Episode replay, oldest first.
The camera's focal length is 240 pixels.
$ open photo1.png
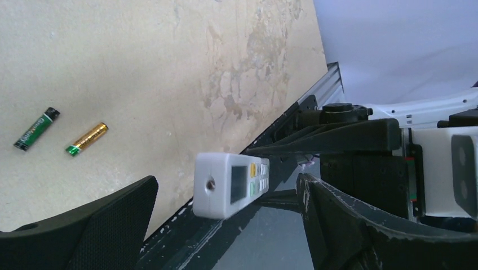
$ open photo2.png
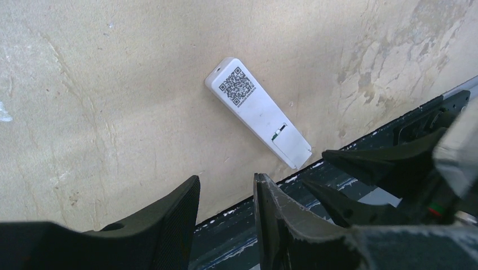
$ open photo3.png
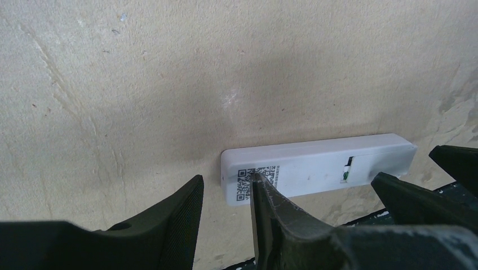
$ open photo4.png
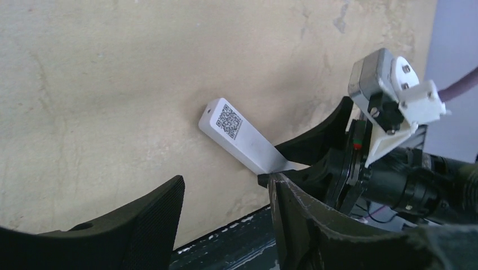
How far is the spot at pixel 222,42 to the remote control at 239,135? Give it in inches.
3.9 inches.
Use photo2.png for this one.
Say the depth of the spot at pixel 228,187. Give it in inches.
11.0 inches.
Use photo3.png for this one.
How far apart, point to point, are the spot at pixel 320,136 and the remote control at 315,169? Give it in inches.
1.1 inches.
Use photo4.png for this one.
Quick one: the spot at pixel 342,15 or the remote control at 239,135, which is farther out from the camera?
The spot at pixel 342,15.
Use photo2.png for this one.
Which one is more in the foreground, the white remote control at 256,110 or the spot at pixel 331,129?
The white remote control at 256,110.
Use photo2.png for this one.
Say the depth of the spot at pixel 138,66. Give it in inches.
7.7 inches.
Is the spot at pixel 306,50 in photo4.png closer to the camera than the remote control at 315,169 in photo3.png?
No.
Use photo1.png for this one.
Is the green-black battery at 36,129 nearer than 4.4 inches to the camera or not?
No.
